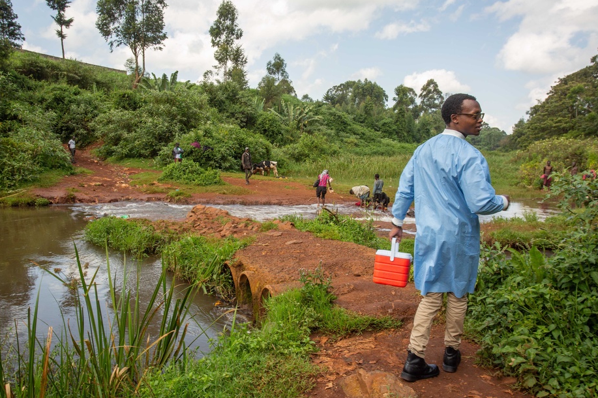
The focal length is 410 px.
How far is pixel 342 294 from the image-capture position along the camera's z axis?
4.23 meters

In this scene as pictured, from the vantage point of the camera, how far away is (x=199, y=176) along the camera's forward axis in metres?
17.1

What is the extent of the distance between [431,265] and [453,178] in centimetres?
56

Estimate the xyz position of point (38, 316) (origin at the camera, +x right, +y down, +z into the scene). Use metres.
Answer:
(-3.28, 1.49, 5.11)

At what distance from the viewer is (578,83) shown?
37.2 meters

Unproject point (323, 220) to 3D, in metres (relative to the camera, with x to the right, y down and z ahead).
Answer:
(0.47, 0.42, 7.97)

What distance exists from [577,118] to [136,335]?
39944 mm

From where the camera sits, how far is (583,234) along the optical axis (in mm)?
2826

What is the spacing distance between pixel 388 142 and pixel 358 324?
40.3m

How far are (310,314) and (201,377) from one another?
112 centimetres

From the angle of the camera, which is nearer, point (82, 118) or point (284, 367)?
point (284, 367)

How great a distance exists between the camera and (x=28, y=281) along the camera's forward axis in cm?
649

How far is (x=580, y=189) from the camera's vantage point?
9.20ft

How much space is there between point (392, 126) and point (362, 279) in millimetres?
45153

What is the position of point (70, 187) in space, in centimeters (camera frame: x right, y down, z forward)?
(-828, -40, 1472)

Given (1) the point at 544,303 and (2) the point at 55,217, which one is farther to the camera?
(2) the point at 55,217

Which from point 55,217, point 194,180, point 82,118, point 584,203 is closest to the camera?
point 584,203

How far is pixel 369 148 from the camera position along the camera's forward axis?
120 ft

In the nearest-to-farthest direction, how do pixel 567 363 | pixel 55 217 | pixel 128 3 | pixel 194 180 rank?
pixel 567 363
pixel 55 217
pixel 194 180
pixel 128 3

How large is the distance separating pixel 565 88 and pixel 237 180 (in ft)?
117

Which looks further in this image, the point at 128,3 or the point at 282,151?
the point at 128,3

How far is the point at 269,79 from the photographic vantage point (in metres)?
41.9

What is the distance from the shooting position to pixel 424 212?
2.65 m
